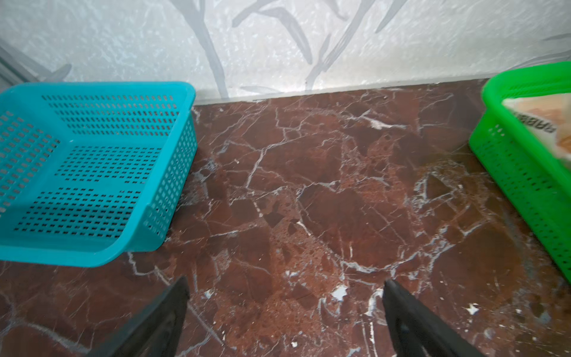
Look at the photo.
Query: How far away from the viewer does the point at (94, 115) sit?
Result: 37.4cm
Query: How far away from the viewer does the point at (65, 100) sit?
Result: 35.7cm
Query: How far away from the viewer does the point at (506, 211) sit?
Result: 29.6cm
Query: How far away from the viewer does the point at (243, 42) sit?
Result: 39.8cm
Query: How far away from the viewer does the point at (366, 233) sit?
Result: 29.3cm
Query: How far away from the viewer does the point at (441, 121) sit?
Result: 38.7cm
